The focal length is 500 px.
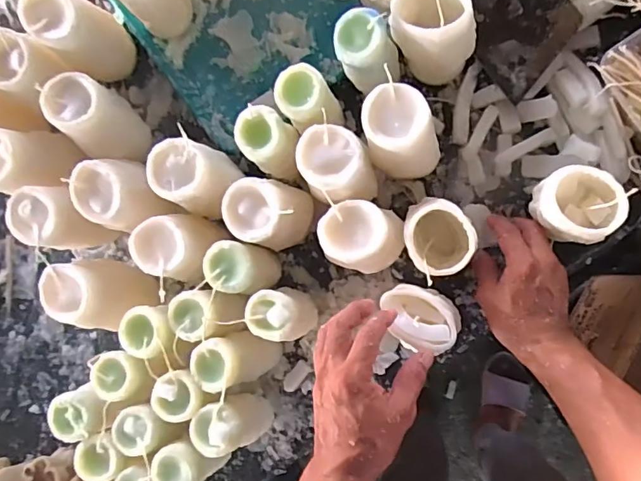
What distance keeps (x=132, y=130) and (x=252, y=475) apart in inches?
16.43

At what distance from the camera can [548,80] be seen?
0.510m

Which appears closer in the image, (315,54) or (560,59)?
(560,59)

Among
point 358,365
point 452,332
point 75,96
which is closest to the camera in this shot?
point 358,365

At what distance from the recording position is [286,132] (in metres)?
0.509

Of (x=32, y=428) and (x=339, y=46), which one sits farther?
(x=32, y=428)

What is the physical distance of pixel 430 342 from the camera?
43.4 centimetres

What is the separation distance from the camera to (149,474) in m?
0.488

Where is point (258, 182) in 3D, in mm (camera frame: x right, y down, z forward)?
(-58, -54, 493)

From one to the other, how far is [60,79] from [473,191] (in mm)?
441

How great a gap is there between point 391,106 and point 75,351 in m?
0.494

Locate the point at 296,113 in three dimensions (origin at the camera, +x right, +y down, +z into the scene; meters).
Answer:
(-0.021, -0.119, 0.488)

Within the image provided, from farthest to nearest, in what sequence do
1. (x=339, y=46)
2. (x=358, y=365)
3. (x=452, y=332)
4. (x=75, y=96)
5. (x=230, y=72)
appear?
(x=230, y=72) → (x=75, y=96) → (x=339, y=46) → (x=452, y=332) → (x=358, y=365)

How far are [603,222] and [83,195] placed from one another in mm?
502

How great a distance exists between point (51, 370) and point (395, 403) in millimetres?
480

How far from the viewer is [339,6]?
0.588 metres

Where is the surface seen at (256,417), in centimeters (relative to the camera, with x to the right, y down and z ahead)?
(-6.9, 19.5, 53.7)

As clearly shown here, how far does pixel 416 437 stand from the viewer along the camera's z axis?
95.4cm

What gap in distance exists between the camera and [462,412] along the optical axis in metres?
1.147

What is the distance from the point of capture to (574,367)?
15.59 inches

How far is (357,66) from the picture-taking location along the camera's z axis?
1.585 feet

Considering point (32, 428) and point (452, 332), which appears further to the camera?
point (32, 428)

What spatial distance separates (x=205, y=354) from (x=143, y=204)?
0.594 ft
